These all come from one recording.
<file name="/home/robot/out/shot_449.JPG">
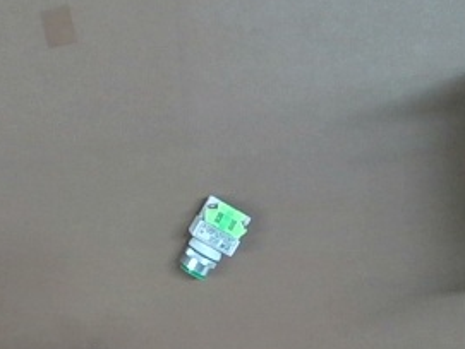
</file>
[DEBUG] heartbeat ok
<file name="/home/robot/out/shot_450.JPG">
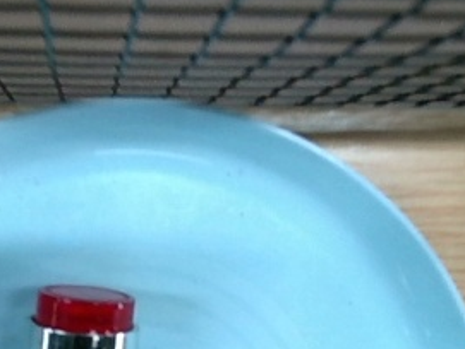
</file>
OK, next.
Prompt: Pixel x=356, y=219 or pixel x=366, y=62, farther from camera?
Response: Pixel x=356, y=219

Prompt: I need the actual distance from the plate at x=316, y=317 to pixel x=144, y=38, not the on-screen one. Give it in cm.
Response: 10.0 cm

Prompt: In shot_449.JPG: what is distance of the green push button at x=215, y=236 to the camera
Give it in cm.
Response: 52.6 cm

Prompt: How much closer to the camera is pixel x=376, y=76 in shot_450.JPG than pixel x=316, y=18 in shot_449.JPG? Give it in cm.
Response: 39.8 cm

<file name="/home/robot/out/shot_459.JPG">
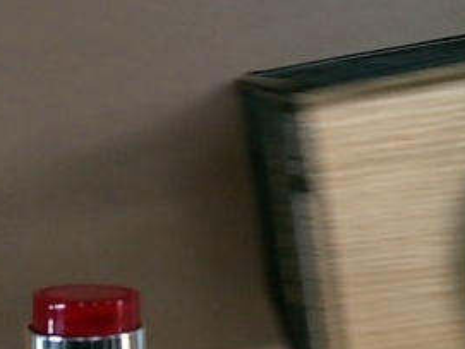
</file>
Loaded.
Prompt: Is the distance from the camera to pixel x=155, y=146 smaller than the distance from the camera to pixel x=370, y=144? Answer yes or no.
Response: No

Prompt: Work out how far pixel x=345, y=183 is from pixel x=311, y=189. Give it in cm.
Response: 1.4 cm

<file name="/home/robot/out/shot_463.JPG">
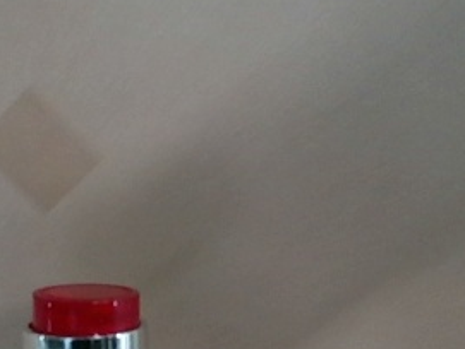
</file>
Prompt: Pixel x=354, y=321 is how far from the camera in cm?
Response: 21.5 cm

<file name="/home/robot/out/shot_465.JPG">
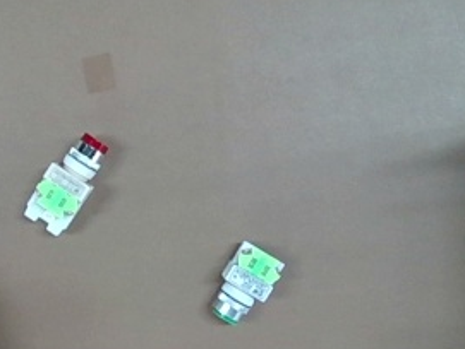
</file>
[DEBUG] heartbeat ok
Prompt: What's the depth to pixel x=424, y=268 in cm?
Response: 56.9 cm

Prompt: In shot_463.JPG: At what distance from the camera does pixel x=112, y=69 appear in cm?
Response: 19.0 cm

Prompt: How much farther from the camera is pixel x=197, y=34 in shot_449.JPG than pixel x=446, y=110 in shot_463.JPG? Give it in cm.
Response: 32.9 cm

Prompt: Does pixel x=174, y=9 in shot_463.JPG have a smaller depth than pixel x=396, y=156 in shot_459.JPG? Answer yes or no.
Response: Yes

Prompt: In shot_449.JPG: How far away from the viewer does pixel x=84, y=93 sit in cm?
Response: 52.8 cm

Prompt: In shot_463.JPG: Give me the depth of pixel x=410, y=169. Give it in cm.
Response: 21.1 cm

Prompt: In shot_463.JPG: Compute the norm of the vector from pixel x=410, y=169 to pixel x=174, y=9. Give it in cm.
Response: 8.5 cm

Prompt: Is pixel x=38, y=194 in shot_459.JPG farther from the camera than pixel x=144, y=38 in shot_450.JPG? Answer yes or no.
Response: Yes

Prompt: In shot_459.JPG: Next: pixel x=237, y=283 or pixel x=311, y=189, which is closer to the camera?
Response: Pixel x=311, y=189

